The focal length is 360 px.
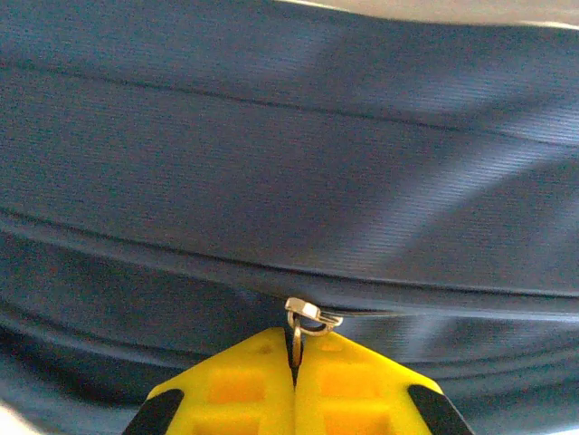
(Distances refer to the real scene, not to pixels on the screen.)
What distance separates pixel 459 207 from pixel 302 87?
46 millimetres

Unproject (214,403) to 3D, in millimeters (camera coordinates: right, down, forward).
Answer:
(-13, 32, 60)

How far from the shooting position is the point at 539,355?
103mm

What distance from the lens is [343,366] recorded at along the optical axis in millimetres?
72

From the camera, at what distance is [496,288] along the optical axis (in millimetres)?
88

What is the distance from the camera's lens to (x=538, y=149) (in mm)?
82

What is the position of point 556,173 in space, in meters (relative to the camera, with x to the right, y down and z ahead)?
(0.063, -0.010, 0.083)

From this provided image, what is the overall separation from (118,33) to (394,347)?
0.346 feet

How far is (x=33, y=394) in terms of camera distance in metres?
0.100

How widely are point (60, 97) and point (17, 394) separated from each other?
8.2 cm

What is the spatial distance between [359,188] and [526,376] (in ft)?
0.263

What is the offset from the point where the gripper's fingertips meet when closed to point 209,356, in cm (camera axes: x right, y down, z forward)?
(-2.5, 0.5, 0.7)

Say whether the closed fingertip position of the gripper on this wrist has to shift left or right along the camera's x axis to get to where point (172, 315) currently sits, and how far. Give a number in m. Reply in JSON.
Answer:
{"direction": "left", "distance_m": 0.034}

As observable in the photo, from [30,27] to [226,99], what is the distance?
0.045 metres

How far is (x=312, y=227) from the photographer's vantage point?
3.29 inches

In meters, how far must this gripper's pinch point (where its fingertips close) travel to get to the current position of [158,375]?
0.043

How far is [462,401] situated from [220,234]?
0.087 m

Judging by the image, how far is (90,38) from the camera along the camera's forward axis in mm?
78

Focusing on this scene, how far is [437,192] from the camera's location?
8.2 cm

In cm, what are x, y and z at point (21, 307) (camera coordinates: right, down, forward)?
(-7.4, 2.5, 9.7)

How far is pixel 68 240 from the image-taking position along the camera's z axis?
0.085 m
